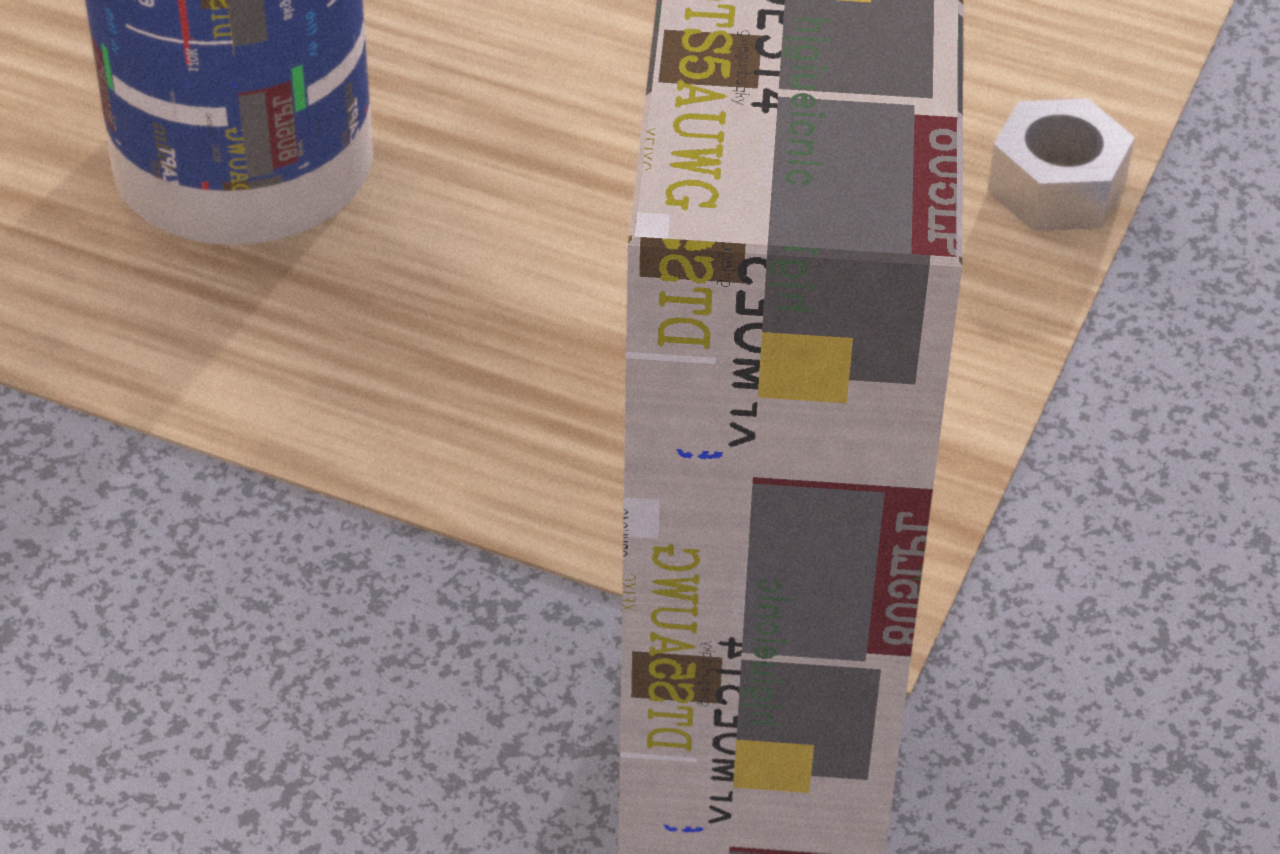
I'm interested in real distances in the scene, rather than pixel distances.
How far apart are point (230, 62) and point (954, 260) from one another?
252 mm

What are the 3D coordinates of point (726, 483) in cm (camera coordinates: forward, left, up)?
(37.7, -1.1, -0.7)

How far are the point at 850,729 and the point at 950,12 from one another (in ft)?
0.340

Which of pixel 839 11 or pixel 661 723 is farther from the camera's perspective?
pixel 661 723

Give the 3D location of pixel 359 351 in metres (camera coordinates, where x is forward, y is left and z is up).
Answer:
(0.579, 0.056, 0.015)

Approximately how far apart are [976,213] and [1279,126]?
7.4 centimetres

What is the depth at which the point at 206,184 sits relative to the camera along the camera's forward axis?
0.587m

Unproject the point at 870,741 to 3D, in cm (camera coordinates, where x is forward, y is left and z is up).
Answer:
(41.5, -3.3, -4.5)

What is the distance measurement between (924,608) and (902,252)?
19.8 centimetres

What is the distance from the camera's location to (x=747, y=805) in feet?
1.406

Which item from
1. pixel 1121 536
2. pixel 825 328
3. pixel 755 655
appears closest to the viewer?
pixel 825 328

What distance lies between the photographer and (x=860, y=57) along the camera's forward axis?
0.371 meters

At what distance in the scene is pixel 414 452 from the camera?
1.838 feet

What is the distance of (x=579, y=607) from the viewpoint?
53.6cm

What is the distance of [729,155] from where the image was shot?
35.8cm

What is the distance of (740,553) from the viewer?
38.7cm

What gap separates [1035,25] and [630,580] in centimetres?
29.5

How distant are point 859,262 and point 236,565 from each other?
224mm

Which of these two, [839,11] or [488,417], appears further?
[488,417]

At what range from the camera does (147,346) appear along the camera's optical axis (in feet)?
1.899

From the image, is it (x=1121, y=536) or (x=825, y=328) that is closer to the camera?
(x=825, y=328)

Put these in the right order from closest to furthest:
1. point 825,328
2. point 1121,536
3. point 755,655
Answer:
point 825,328 → point 755,655 → point 1121,536

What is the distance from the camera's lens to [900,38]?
0.373m
